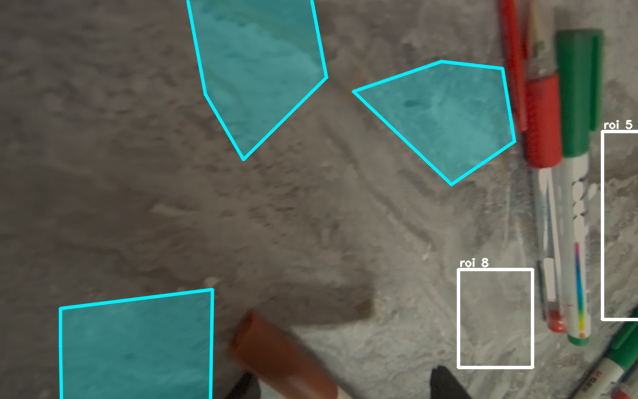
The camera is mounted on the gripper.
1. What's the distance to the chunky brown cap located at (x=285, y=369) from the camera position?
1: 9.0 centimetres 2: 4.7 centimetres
1
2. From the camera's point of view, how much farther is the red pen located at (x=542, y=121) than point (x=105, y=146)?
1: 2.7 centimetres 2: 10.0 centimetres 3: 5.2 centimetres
1
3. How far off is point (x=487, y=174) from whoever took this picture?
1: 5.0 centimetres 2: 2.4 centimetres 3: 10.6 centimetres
3
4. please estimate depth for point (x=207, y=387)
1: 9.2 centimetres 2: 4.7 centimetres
1
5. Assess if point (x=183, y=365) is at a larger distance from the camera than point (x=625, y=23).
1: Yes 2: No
2
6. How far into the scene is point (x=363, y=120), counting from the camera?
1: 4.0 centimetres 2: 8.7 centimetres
2
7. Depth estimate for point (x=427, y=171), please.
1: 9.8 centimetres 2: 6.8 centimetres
1
